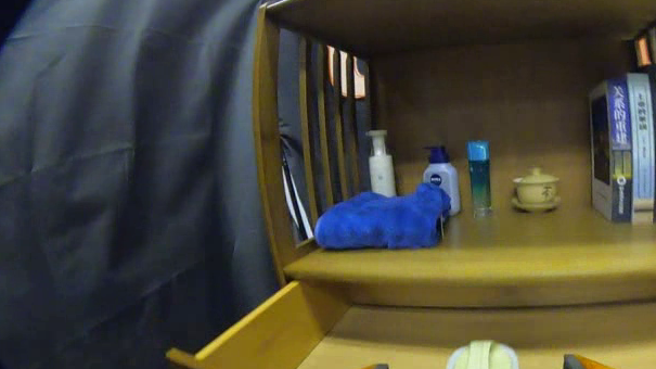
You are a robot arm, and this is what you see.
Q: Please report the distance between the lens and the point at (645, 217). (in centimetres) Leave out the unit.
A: 34.6
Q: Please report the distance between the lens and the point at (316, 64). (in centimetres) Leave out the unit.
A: 60.4
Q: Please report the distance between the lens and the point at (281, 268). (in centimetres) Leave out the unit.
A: 45.9
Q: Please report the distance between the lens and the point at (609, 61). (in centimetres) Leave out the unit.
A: 48.3
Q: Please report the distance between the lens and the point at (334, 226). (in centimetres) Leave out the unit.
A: 50.4
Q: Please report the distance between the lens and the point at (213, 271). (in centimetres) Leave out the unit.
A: 105.3
